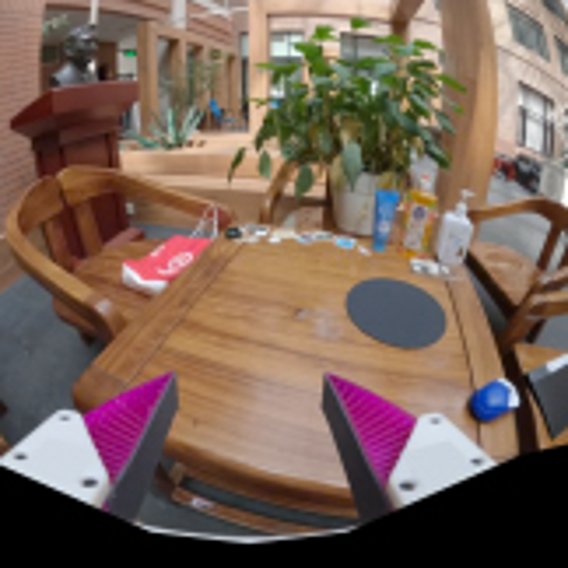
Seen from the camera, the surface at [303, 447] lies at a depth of 339 millimeters.
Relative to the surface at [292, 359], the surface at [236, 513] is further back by 108 millimeters.
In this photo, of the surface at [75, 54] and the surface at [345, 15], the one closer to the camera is the surface at [75, 54].
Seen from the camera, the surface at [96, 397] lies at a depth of 357 millimeters.
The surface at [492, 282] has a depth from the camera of 1019 millimeters.
